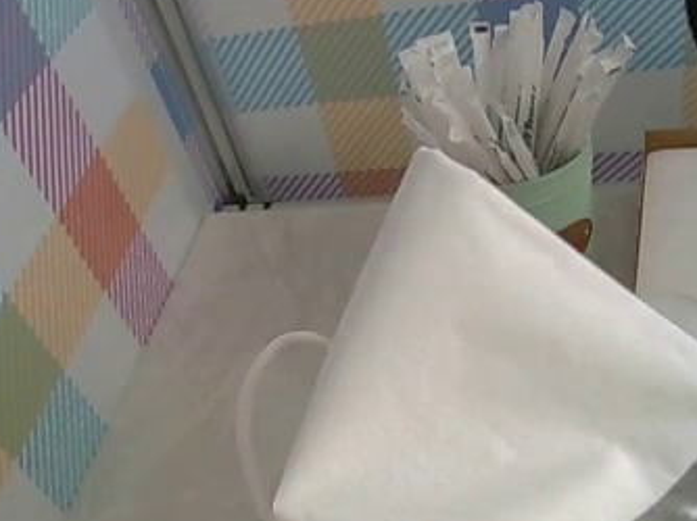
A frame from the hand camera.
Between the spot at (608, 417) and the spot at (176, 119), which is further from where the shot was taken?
spot at (176, 119)
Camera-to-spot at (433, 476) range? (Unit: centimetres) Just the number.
7.7
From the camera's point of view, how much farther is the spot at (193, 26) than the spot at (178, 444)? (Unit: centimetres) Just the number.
15.7
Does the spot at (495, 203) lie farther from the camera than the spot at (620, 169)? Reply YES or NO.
NO
